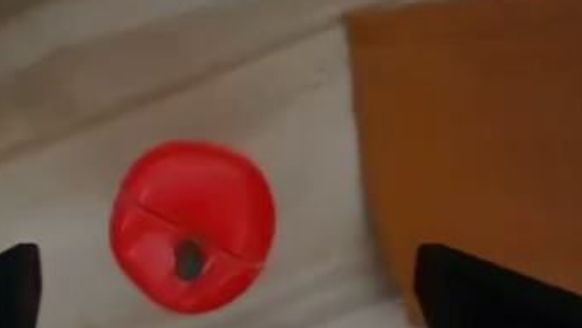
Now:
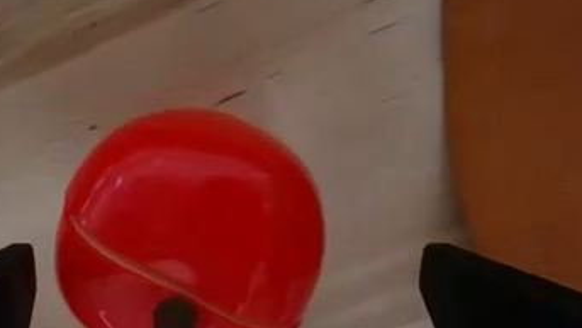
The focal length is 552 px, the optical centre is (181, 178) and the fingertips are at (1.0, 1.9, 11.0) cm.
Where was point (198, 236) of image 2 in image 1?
[204, 205]
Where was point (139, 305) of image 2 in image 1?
[168, 250]
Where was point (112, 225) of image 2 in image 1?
[153, 199]
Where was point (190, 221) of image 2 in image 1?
[199, 196]
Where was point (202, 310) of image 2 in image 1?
[205, 249]
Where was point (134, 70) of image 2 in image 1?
[157, 126]
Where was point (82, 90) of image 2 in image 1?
[122, 139]
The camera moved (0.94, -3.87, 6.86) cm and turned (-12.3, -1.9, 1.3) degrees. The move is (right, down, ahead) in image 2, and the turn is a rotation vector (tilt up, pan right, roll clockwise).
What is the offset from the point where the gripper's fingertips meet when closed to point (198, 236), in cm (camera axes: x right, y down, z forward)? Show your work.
Same point in image 1: (204, 205)
Lens distortion: small
Corrected for the turn = (204, 205) rotated by (12.3, 1.9, -1.3) degrees = (222, 85)
Disparity in y = 85 − 236 = -151 px
Pixels from centre = 85 − 178 = -93 px
Depth = (focal length × move down − pixels from centre × move ahead) / disparity = (552 × (-3.87) − (-93) × 6.86) / (-151) = (-2136.24 − (-637.98)) / (-151) = -1498.26 / (-151) = 9.9 cm
Right of the camera = (x − centre x) × depth / focal length = (198 − 181) × 9.9 / 552 = 0.3 cm
Down from the camera = (y − centre y) × depth / focal length = (236 − 178) × 9.9 / 552 = 1.0 cm
Offset = (right, down, depth) − fingertips = (0.3, 1.0, 9.9) − (1.0, 1.9, 11.0) = (-0.7, -0.9, -1.1) cm
If I closed now, would that point be between the fingertips? maybe
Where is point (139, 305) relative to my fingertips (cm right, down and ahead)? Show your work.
Same point in image 1: (168, 250)
Lens distortion: small
Corrected for the turn = (168, 250) rotated by (12.3, 1.9, -1.3) degrees = (187, 131)
Disparity in y = 131 − 305 = -174 px
Pixels from centre = 131 − 178 = -47 px
Depth = (focal length × move down − pixels from centre × move ahead) / disparity = (552 × (-3.87) − (-47) × 6.86) / (-174) = (-2136.24 − (-322.42)) / (-174) = -1813.82 / (-174) = 10.4 cm
Right of the camera = (x − centre x) × depth / focal length = (139 − 181) × 10.4 / 552 = -0.8 cm
Down from the camera = (y − centre y) × depth / focal length = (305 − 178) × 10.4 / 552 = 2.4 cm
Offset = (right, down, depth) − fingertips = (-0.8, 2.4, 10.4) − (1.0, 1.9, 11.0) = (-1.8, 0.5, -0.6) cm
If I closed now, would that point be between the fingertips? yes
